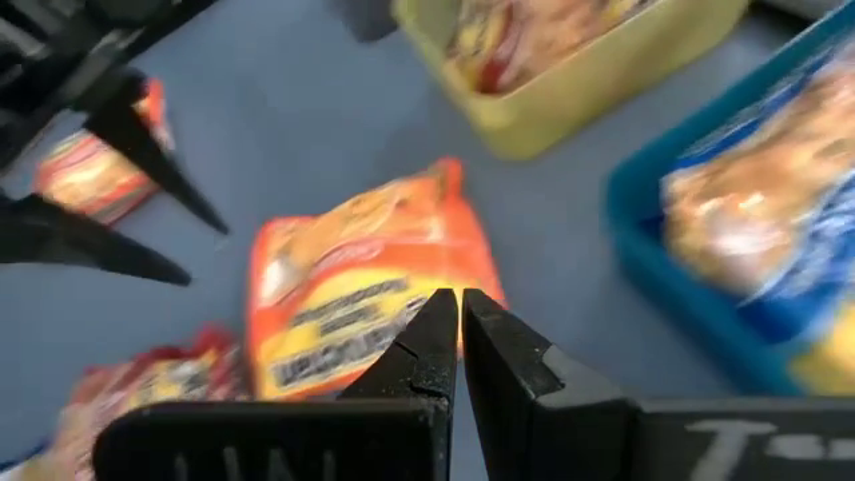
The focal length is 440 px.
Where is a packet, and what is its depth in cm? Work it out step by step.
Location: (352, 265)
Edges: (251, 324), (486, 240)
Size in pixels = √((486 − 251)² + (324 − 240)²) = 250 px
Actual size ≈ 13.7 cm
Distance from the camera = focal length × actual size ÷ size in pixels = 440 × 13.7 ÷ 250 = 24.1 cm
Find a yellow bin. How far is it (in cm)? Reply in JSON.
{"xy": [524, 119], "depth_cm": 23.0}
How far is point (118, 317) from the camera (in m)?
0.314
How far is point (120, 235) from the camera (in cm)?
19.3
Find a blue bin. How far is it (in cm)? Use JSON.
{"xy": [699, 309], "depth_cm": 15.8}
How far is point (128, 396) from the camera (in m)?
0.222
